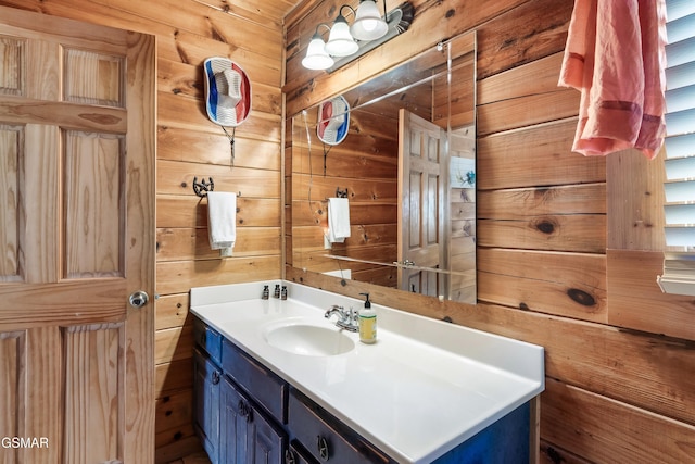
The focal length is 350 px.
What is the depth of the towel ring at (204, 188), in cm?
183.1
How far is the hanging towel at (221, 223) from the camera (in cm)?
180.1
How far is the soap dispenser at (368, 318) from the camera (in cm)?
129.0
